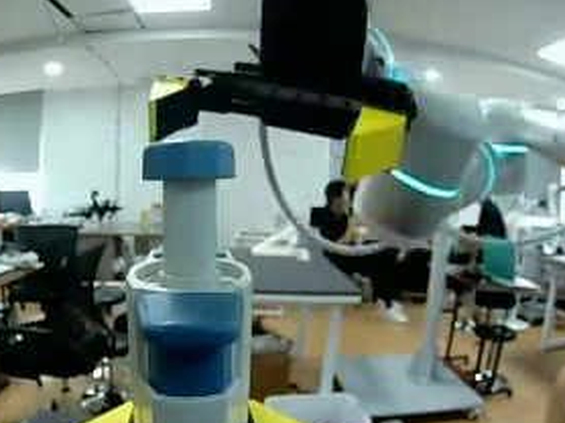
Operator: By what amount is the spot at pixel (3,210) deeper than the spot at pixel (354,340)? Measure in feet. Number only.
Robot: 4.2
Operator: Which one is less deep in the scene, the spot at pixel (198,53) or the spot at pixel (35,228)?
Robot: spot at pixel (35,228)
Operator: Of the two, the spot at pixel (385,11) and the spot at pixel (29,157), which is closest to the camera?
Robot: spot at pixel (385,11)
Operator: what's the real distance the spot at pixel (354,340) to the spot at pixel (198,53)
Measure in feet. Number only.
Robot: 10.2
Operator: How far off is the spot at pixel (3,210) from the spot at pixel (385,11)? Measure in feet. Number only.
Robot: 16.2
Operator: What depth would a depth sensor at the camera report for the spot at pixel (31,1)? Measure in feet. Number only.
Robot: 8.4
